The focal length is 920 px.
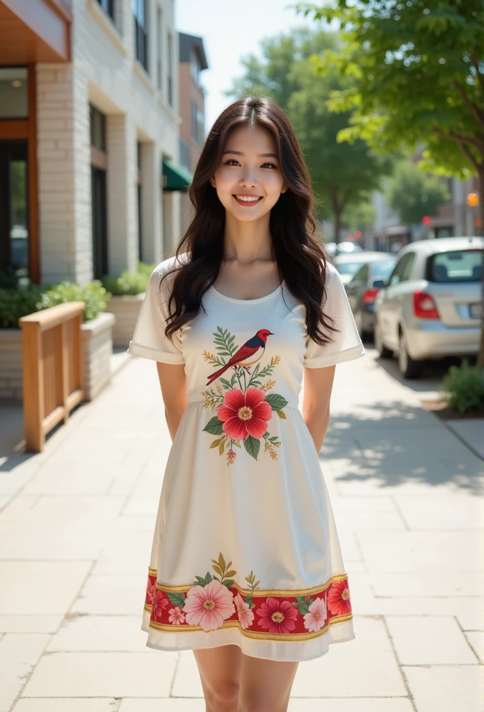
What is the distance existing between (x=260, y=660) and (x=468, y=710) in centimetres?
122

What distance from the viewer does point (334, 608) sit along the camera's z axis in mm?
2531

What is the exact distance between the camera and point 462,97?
9227mm

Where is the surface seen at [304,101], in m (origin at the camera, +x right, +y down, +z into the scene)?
(2.48, -10.16, 36.78)

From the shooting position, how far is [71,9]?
1052cm

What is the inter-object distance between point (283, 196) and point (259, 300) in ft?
1.34

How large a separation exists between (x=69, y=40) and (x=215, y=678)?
9331mm

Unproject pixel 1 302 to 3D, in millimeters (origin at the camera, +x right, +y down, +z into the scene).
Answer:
(-2454, -551, 9430)

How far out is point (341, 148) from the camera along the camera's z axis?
37031 mm

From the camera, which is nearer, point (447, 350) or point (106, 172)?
point (447, 350)

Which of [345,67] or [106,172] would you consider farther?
[106,172]

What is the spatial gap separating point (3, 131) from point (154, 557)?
9087 millimetres

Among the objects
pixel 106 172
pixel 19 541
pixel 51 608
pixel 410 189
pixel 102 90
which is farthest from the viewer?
pixel 410 189

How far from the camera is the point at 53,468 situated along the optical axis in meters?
6.84

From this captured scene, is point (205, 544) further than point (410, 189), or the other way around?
point (410, 189)

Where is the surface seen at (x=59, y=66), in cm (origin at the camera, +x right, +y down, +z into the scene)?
(-209, -331, 1055)

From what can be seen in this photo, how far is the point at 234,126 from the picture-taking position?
8.36 feet

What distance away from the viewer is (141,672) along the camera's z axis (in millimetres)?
3545

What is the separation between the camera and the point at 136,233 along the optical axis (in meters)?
16.6

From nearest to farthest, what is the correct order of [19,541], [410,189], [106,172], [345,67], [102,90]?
[19,541]
[345,67]
[102,90]
[106,172]
[410,189]

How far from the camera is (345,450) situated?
24.5 feet

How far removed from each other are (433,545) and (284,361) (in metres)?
2.92

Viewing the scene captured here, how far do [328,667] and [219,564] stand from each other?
1396 millimetres
